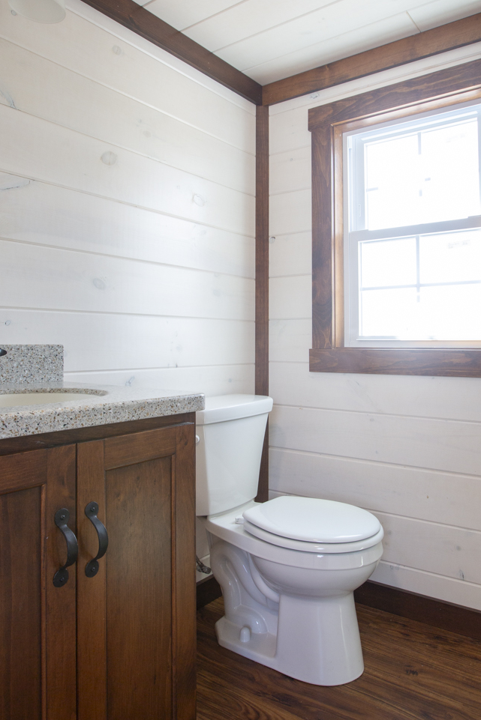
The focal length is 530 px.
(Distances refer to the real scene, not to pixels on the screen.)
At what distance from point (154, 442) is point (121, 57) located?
1376 millimetres

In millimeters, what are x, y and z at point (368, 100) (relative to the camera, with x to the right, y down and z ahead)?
(507, -1022, 2076)

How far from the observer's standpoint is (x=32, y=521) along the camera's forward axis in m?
0.87

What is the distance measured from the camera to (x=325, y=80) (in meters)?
2.19

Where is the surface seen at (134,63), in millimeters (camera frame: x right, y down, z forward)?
(-359, -1011, 1816)

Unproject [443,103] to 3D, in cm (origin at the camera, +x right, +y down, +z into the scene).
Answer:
(76, -95, 195)

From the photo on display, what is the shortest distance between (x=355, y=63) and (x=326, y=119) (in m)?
0.23

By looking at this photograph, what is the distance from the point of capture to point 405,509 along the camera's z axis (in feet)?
6.48

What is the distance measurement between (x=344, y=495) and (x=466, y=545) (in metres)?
0.48

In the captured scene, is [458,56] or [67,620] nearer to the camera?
[67,620]

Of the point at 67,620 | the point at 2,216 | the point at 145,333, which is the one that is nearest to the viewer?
the point at 67,620

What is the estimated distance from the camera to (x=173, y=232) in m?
1.96

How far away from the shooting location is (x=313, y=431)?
222cm

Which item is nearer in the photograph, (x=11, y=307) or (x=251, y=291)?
(x=11, y=307)

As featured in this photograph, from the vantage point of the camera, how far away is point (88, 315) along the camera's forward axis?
1654 millimetres

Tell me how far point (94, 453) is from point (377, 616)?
1.51m

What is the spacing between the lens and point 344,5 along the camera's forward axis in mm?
1811

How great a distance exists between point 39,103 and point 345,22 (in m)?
1.14

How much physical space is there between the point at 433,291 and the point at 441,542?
0.93 metres

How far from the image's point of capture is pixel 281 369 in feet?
7.63

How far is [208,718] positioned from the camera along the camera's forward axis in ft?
4.71

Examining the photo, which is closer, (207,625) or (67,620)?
(67,620)

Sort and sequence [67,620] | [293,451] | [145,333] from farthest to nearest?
[293,451] > [145,333] > [67,620]
